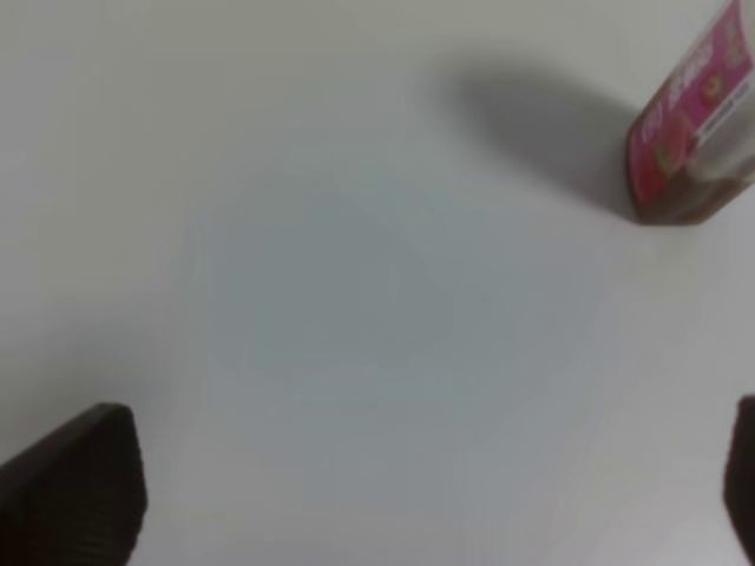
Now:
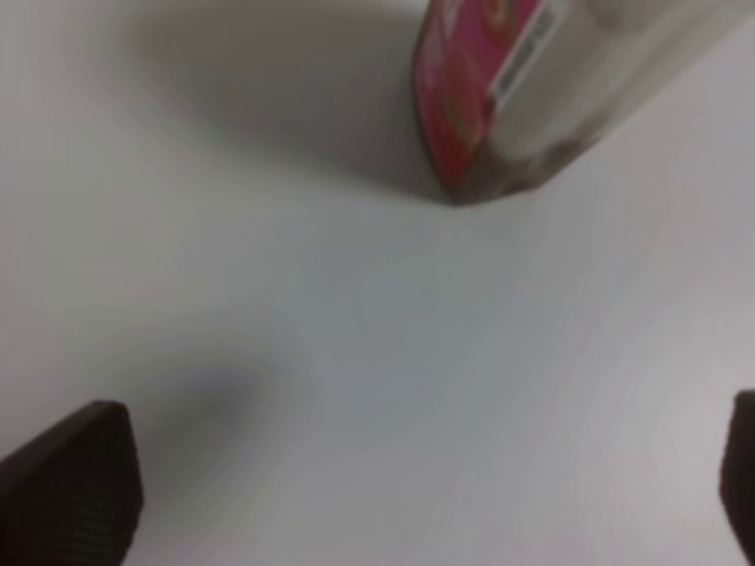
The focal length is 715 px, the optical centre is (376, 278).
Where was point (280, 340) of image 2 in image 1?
[524, 273]
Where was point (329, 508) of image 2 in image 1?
[541, 369]
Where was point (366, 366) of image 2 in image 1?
[573, 299]
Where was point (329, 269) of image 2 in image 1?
[558, 242]
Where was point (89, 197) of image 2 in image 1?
[430, 174]
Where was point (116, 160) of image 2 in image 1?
[447, 159]
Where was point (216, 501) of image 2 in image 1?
[477, 347]
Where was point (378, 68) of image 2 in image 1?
[603, 141]
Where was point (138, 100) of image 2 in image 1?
[464, 131]
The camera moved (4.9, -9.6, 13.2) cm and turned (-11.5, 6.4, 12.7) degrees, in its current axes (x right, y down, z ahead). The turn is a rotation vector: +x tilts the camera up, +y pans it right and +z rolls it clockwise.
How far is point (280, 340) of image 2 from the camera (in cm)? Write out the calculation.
In image 1: (524, 273)
Lens distortion: small
With the camera's turn undone = (524, 273) rotated by (11.5, -6.4, -12.7) degrees = (425, 105)
Shift in y = 105 − 340 = -235 px
Pixels from centre = 105 − 278 = -173 px
Depth = (focal length × move down − pixels from centre × move ahead) / shift = (715 × (-9.6) − (-173) × 13.2) / (-235) = (-6864 − (-2283.6)) / (-235) = -4580.4 / (-235) = 19.5 cm
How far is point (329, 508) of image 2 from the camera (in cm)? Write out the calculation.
In image 1: (541, 369)
Lens distortion: small
With the camera's turn undone = (541, 369) rotated by (11.5, -6.4, -12.7) degrees = (459, 197)
Shift in y = 197 − 508 = -311 px
Pixels from centre = 197 − 278 = -81 px
Depth = (focal length × move down − pixels from centre × move ahead) / shift = (715 × (-9.6) − (-81) × 13.2) / (-311) = (-6864 − (-1069.2)) / (-311) = -5794.8 / (-311) = 18.6 cm
